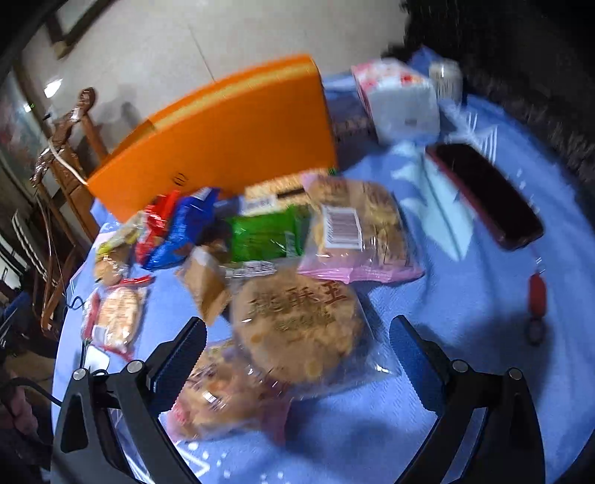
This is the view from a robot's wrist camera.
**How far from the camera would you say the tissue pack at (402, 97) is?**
19.5 cm

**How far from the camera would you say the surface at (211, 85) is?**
30.3 cm

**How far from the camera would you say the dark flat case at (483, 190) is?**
17.0 cm

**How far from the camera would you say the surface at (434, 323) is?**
12.8 cm

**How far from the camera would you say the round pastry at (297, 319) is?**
12.0 cm

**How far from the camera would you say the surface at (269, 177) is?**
23.5 cm

